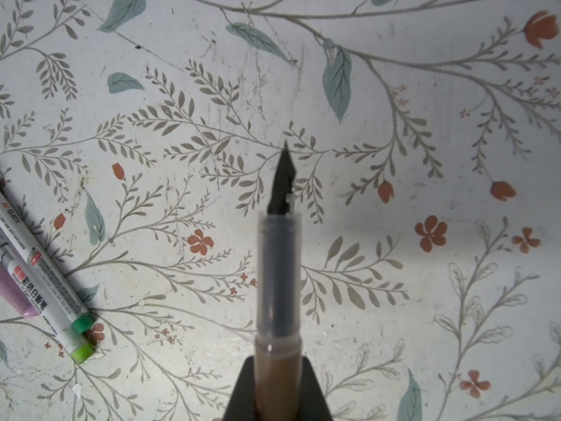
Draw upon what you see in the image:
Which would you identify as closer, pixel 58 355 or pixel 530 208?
pixel 530 208

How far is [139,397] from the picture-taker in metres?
0.169

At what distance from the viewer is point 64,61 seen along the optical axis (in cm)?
16.6

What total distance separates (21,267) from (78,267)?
33 mm

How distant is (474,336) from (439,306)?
0.91 inches

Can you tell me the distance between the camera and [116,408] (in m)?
0.172

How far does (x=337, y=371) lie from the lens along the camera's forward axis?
0.501 feet

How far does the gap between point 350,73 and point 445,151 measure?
2.46 inches

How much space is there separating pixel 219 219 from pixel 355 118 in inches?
3.59

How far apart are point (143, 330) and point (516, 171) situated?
22.3cm

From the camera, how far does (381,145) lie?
0.480 ft

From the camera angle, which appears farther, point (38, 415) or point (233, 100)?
point (38, 415)

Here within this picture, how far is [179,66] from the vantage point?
158 mm

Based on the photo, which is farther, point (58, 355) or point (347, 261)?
point (58, 355)

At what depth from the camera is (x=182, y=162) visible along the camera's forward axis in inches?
6.29

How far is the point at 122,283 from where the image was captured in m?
0.168

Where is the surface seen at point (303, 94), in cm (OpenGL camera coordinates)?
(1.3, 5.9, -15.0)

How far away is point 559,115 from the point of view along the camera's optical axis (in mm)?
136

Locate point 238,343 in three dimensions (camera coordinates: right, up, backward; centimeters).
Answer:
(-2.5, -7.3, -16.0)

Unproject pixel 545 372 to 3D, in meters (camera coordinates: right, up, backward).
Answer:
(0.137, -0.079, -0.141)
